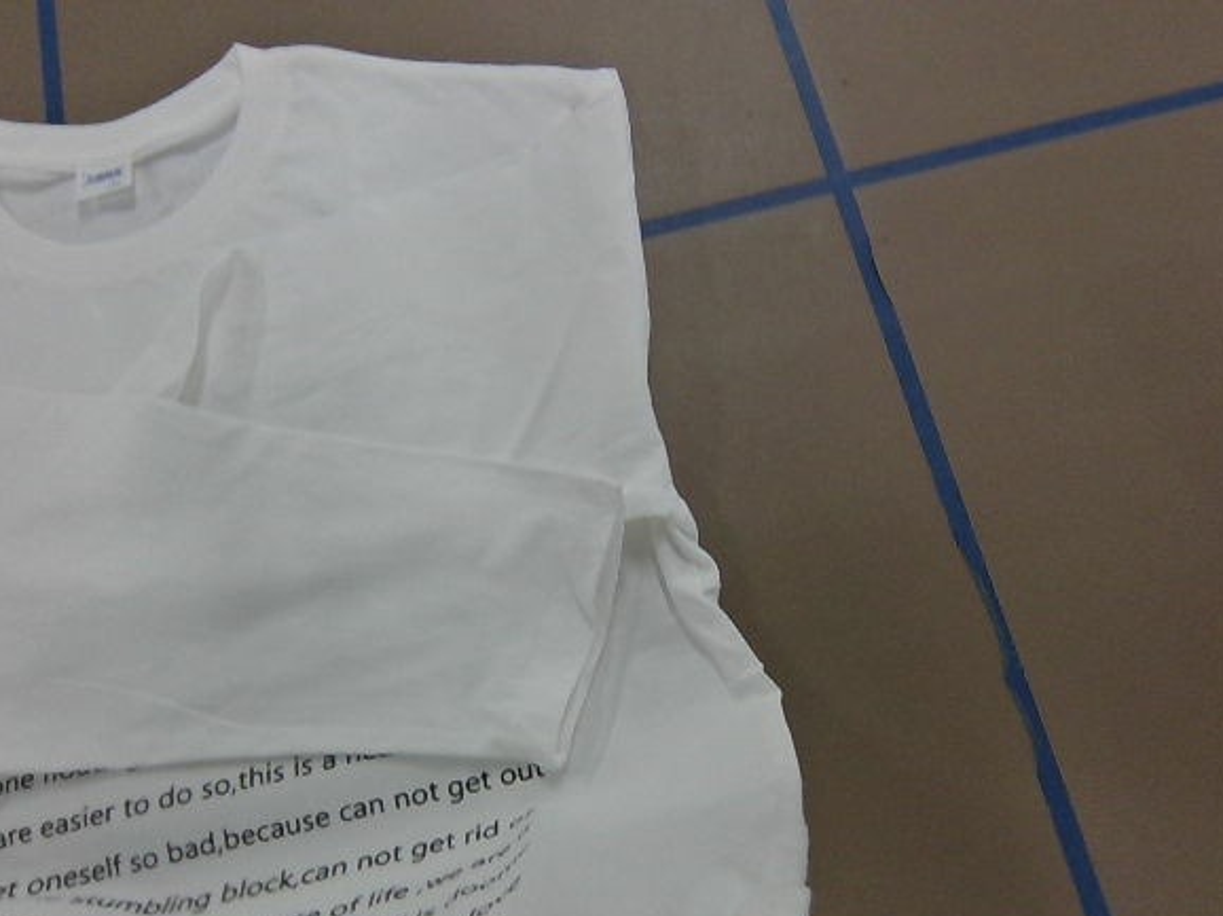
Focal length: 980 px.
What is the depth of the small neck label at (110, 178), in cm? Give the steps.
Real size ≈ 2.9 cm
Opposite edges: (77, 185), (131, 175)
Apparent size = sqrt((131 - 77)^2 + (185 - 175)^2) = 55 px
Depth = focal length * real size / apparent size = 980 * 2.9 / 55 = 51.7 cm
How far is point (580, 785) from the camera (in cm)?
39.5
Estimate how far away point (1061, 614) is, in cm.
43.2
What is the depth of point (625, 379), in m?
0.463
